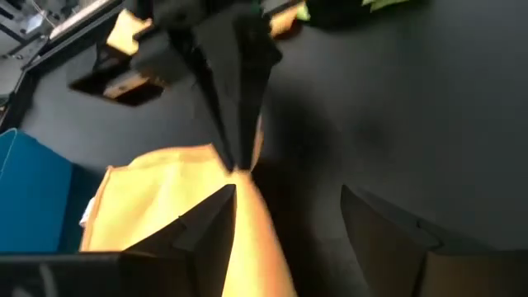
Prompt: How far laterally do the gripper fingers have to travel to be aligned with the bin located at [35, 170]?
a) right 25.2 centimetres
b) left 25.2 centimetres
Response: b) left 25.2 centimetres

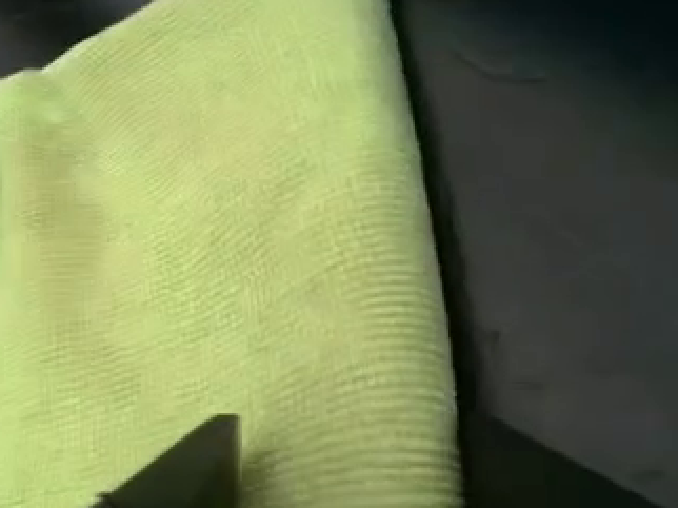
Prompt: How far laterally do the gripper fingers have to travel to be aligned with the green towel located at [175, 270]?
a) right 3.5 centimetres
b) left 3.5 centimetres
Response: b) left 3.5 centimetres

